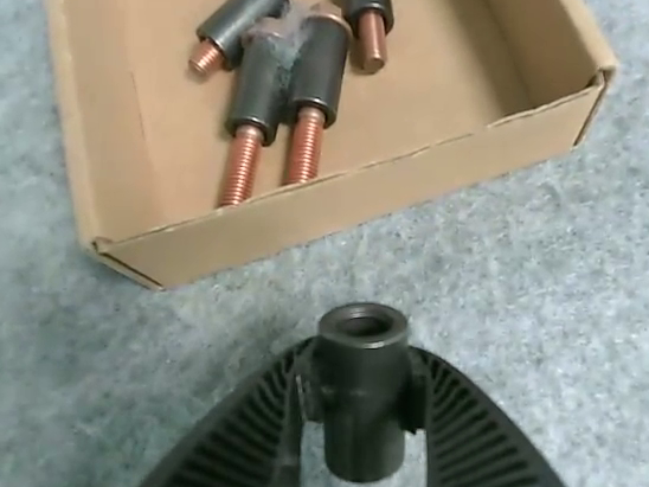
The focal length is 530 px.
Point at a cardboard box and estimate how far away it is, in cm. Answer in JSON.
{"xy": [357, 202], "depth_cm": 16.2}
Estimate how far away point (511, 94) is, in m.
0.189
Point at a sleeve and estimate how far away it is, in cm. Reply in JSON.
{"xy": [361, 415], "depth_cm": 11.4}
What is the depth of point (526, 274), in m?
0.166
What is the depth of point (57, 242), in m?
0.185
